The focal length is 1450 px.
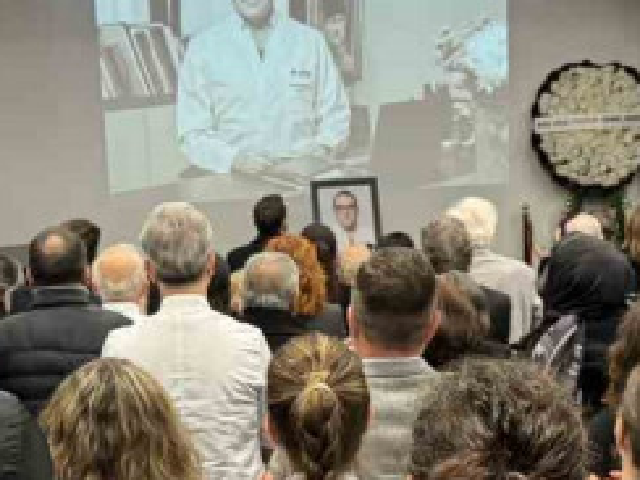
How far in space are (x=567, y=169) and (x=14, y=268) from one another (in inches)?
258

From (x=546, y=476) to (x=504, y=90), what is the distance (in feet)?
34.8

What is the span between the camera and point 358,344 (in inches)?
135

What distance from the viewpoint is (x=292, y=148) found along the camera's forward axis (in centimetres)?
1152

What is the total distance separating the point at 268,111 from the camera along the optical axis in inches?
449

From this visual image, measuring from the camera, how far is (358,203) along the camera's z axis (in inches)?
460

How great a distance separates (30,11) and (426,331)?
839cm

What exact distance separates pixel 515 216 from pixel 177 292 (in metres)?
8.09

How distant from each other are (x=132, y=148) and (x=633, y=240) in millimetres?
4554

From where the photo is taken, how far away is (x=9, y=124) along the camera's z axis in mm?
11235

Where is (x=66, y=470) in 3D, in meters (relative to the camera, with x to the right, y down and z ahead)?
(-0.49, 0.45, 2.83)

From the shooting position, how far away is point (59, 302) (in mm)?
4841

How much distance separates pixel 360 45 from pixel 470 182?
1494 millimetres

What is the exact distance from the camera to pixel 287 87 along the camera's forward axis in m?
11.4

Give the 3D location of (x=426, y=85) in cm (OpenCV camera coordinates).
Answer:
(87, -125, 1188)

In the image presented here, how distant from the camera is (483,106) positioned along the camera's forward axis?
39.6 feet

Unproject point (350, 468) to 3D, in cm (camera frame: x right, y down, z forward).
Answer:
(5, 40, 252)

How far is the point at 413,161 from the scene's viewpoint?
39.1ft
